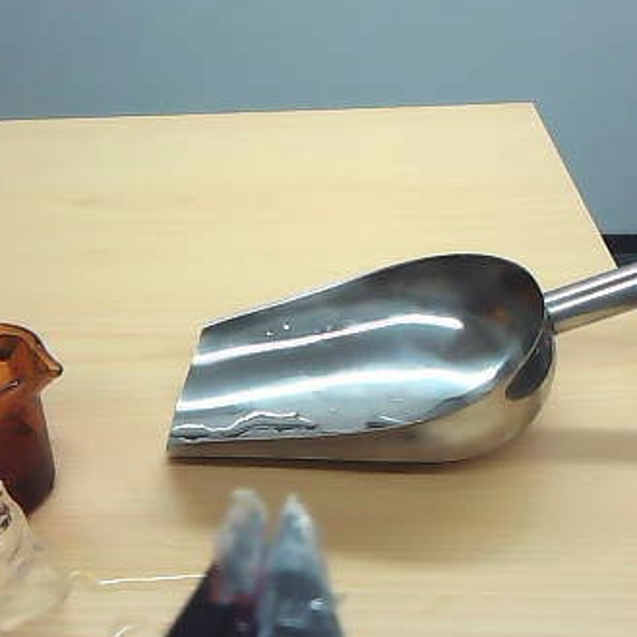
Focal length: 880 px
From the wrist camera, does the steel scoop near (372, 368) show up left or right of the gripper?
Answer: Right
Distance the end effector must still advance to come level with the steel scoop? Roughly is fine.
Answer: Roughly 0.23 metres
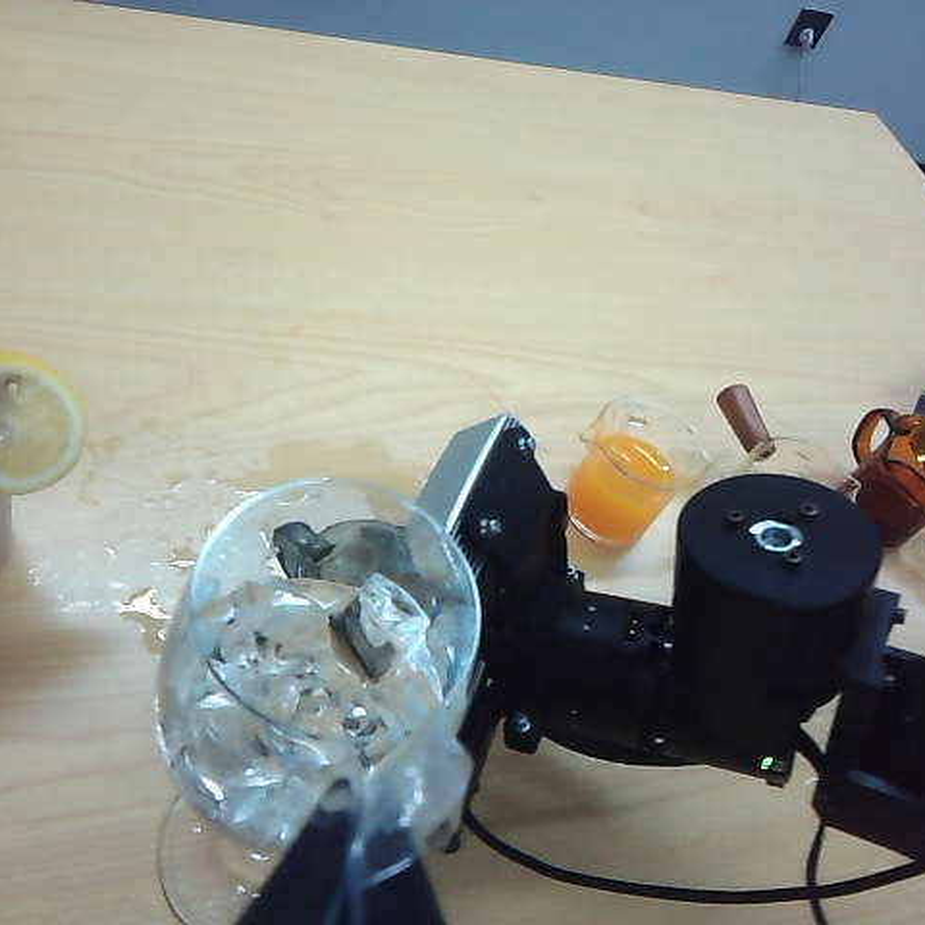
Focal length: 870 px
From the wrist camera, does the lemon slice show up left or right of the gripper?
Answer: Left
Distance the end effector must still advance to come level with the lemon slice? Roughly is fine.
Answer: Roughly 0.22 metres
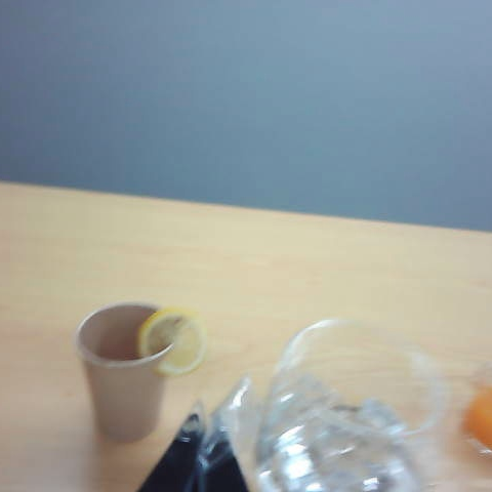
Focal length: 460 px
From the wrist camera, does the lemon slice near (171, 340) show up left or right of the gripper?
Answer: Left
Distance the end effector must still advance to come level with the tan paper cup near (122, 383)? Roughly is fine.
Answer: Roughly 0.18 metres
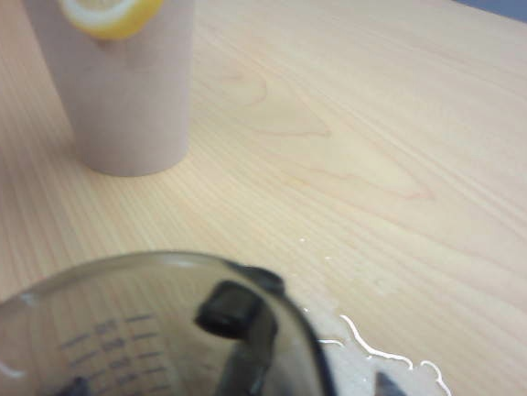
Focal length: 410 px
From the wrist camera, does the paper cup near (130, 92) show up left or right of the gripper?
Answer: Left
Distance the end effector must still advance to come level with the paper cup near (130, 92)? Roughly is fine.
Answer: Roughly 0.11 metres
